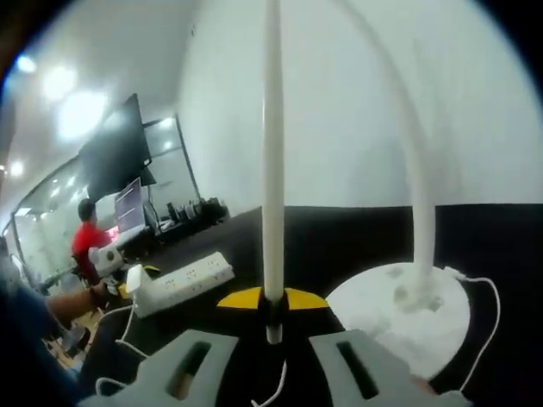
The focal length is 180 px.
(1) What's the depth of point (386, 169) in this frame? Round it. Don't use digits.
Solution: thirteen inches
(2) How far does the power strip near (181, 280) sit from point (355, 99)? Round it. Don't use digits.
Solution: twenty inches
(3) how far away is the power strip near (181, 280) from the camera in this shot
Round it. Don't use digits.
Solution: ten inches
(4) Find the depth of point (355, 99). Round it. Don't use digits.
Solution: thirteen inches
